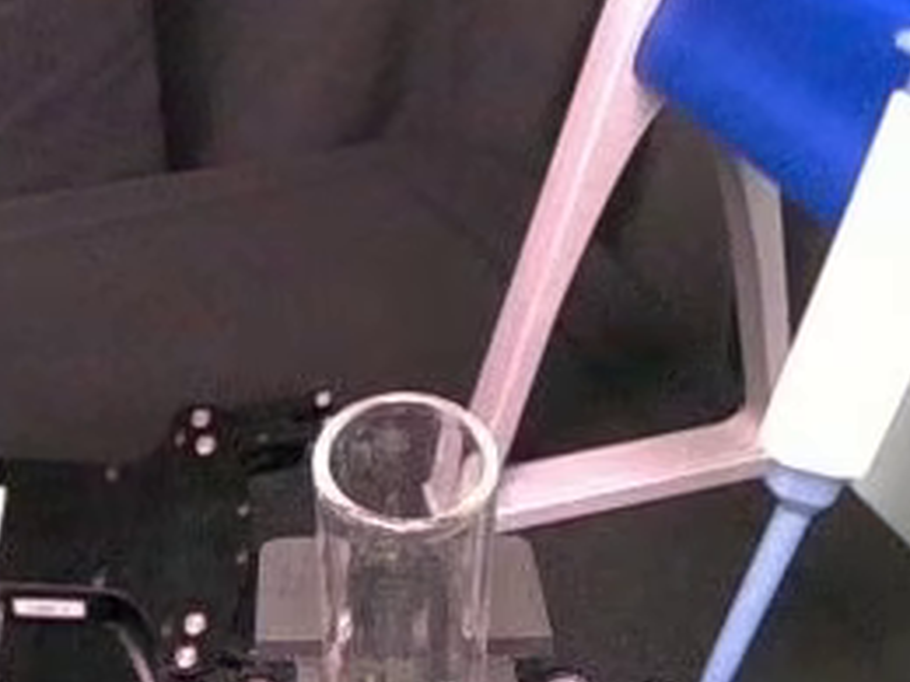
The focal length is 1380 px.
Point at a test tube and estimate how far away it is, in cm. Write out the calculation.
Pixel: (407, 463)
Endpoints: (327, 626), (484, 626)
Apparent size = 484 − 327 = 157 px
True size ≈ 1.6 cm
Depth = focal length × true size / apparent size = 1380 × 1.6 / 157 = 14.1 cm
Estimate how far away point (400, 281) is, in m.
0.747
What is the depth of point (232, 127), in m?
0.865
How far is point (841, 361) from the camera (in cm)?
34.4
